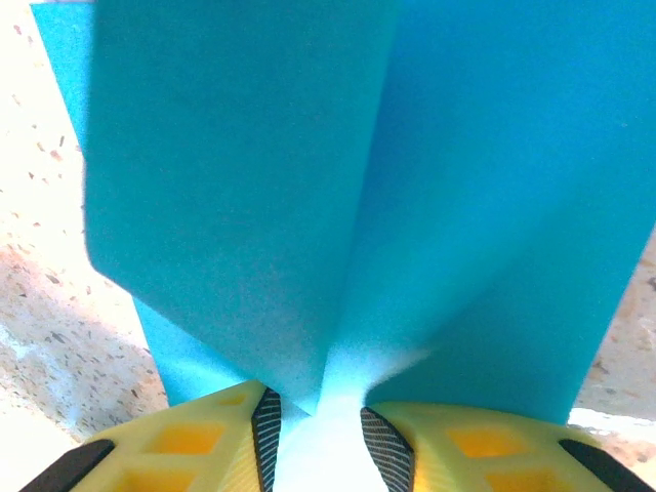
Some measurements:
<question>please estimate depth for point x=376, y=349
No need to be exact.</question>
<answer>I'd estimate 74 millimeters.</answer>
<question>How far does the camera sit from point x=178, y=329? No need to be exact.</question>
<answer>89 millimeters, roughly.</answer>
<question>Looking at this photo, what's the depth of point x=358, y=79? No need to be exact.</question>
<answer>About 53 millimeters.</answer>
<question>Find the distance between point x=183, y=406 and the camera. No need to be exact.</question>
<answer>It's 75 millimeters away.</answer>
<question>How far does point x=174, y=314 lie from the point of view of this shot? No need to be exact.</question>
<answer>Approximately 87 millimeters.</answer>
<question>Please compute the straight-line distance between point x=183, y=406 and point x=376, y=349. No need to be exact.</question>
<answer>Best guess: 38 millimeters.</answer>
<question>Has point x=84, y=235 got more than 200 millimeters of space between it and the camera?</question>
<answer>no</answer>
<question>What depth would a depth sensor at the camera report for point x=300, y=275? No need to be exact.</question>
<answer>Roughly 71 millimeters.</answer>
